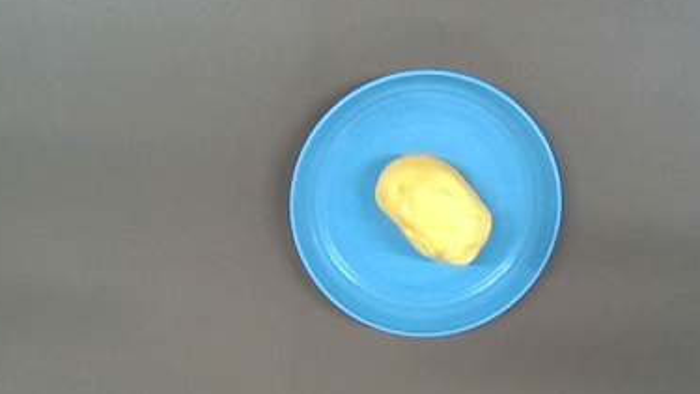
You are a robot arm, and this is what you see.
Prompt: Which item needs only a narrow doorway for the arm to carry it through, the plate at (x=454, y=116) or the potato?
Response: the potato

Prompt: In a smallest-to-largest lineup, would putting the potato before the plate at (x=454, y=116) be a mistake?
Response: no

